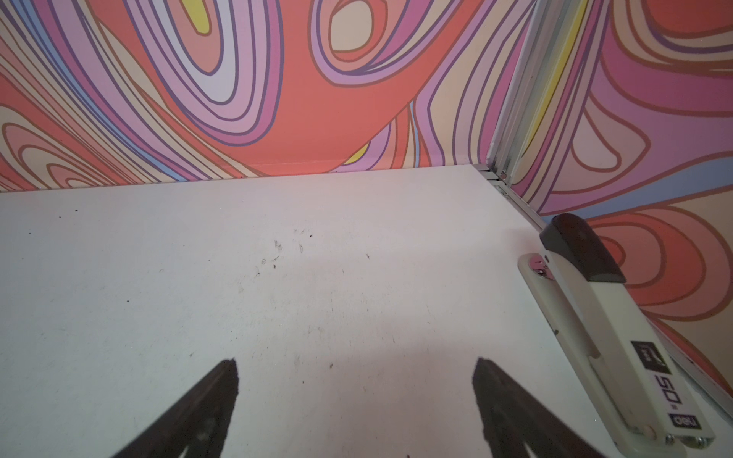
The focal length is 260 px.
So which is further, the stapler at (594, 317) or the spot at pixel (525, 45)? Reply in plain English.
Depth comparison of the stapler at (594, 317) and the spot at pixel (525, 45): the farther is the spot at pixel (525, 45).
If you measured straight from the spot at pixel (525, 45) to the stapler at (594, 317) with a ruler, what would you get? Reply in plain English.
As the crow flies, the spot at pixel (525, 45) to the stapler at (594, 317) is 15 inches.
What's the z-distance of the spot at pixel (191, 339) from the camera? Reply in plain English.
From where the picture was taken, the spot at pixel (191, 339) is about 8 inches away.
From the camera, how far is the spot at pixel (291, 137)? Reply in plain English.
The distance from the camera to the spot at pixel (291, 137) is 17 inches.
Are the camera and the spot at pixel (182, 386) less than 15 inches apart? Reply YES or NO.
YES
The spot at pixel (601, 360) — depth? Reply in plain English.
The distance from the camera to the spot at pixel (601, 360) comes out to 7 inches.
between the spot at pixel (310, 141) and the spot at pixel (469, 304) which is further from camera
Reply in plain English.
Of the spot at pixel (310, 141) and the spot at pixel (469, 304), the one sitting further away is the spot at pixel (310, 141).
